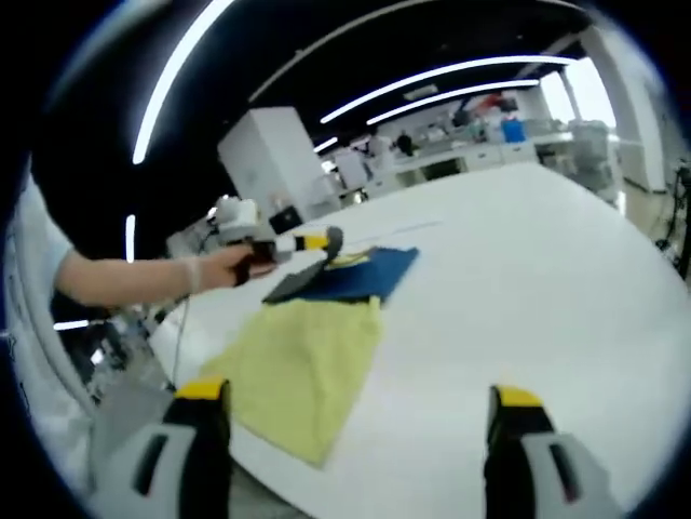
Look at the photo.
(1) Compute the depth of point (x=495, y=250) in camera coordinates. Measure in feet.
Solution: Roughly 1 foot
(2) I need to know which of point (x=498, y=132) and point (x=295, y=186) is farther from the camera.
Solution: Point (x=295, y=186)
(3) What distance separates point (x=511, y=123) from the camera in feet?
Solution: Roughly 5 feet
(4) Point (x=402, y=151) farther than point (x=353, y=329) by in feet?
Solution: Roughly 14 feet
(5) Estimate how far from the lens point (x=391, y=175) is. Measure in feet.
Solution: Roughly 8 feet
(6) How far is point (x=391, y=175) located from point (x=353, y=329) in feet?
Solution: Roughly 8 feet
